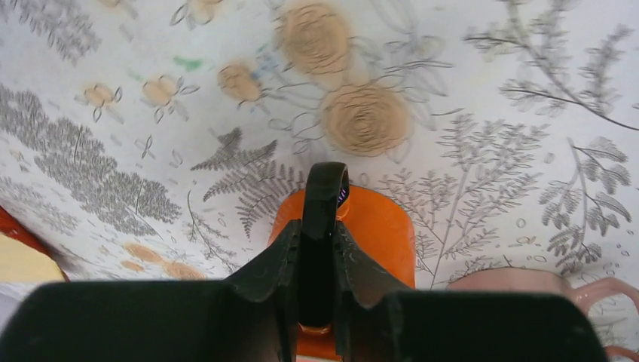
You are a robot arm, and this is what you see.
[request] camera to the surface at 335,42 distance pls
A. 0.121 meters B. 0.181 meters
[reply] A. 0.121 meters
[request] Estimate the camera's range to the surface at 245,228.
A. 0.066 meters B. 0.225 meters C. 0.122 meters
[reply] B. 0.225 meters
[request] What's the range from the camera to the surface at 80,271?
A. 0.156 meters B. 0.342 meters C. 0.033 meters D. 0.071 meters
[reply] B. 0.342 meters
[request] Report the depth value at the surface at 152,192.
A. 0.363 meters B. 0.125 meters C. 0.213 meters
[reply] C. 0.213 meters
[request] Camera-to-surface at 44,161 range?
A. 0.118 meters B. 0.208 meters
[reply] B. 0.208 meters
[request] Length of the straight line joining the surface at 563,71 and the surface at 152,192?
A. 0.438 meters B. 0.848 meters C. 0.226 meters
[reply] C. 0.226 meters
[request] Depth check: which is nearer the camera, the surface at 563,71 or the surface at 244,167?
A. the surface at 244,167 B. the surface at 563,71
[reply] B. the surface at 563,71
